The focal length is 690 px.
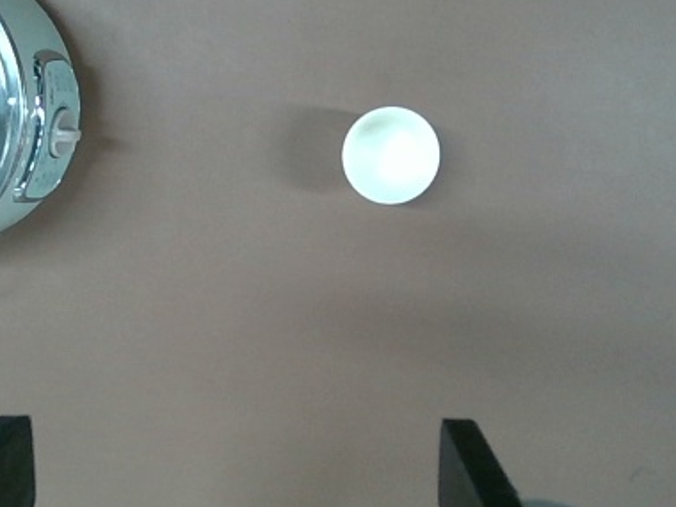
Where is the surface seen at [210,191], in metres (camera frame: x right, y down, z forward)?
(-0.118, -0.058, 0.626)

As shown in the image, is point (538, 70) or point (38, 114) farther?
point (538, 70)

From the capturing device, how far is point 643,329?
2.233 feet

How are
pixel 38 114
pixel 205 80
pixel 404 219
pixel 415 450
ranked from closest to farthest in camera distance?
pixel 38 114, pixel 205 80, pixel 404 219, pixel 415 450

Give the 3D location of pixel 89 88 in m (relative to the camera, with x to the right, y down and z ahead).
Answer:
(-0.225, -0.150, 0.599)

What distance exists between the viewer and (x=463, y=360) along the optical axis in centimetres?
67.5

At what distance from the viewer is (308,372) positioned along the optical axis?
0.668 meters

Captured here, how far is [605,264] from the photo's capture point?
66.5 cm

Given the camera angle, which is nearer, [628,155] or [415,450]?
[628,155]

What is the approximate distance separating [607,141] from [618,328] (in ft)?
0.580

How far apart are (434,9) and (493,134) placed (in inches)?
4.87

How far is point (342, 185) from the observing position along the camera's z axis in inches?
24.92

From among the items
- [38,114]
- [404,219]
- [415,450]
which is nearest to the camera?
[38,114]

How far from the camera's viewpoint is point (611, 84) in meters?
0.630

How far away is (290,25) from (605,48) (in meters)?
0.283

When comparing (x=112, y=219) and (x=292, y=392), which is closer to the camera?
(x=112, y=219)

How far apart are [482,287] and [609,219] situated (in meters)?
0.131

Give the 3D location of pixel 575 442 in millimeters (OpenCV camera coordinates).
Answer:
(227, 179, 700)

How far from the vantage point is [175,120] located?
2.003ft

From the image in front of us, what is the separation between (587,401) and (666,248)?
0.532ft

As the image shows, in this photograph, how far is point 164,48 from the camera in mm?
596

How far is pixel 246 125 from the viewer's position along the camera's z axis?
2.020 ft

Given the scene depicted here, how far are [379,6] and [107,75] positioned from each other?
0.252 metres
